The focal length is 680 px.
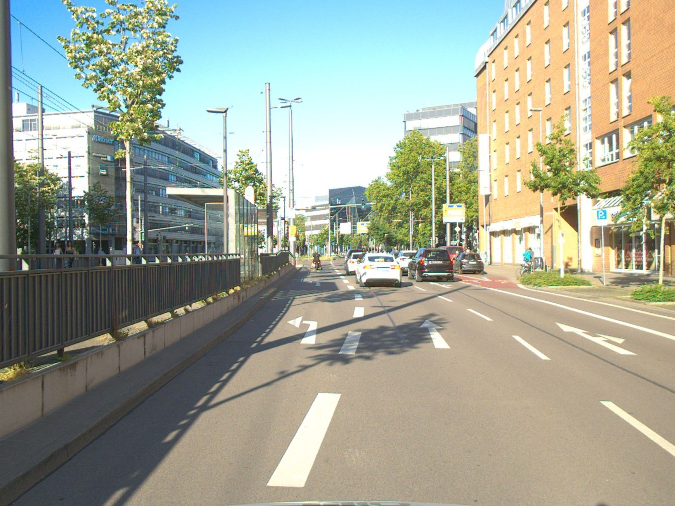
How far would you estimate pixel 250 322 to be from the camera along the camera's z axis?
14.5 metres

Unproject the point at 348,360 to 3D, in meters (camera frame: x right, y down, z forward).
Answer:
(0.15, 1.47, 9.80)

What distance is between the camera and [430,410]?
6.81 metres

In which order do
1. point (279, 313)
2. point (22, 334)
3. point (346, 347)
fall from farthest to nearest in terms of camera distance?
point (279, 313)
point (346, 347)
point (22, 334)

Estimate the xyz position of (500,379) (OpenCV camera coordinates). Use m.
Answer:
(2.01, 1.50, 8.49)

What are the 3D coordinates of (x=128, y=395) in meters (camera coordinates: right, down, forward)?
(-2.07, 1.34, 6.70)

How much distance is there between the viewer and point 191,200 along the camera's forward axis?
2151cm

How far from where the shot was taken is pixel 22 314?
562 cm

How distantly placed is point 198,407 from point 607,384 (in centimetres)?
496

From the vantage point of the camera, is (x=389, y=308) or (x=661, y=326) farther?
(x=389, y=308)

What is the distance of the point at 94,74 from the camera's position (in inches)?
467

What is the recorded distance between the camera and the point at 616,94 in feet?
134

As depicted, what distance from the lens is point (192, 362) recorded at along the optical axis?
357 inches

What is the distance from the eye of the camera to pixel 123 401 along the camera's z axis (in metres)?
6.41

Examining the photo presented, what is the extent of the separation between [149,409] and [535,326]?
10.3 m

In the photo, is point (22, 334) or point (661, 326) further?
point (661, 326)

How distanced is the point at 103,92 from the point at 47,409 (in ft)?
24.7

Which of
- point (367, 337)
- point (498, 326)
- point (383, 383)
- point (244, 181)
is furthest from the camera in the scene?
point (244, 181)

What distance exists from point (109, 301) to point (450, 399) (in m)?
3.95

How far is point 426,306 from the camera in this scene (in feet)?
64.5

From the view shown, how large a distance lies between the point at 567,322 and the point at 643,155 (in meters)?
9.34

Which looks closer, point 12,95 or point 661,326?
point 12,95

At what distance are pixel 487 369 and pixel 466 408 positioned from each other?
2433 mm
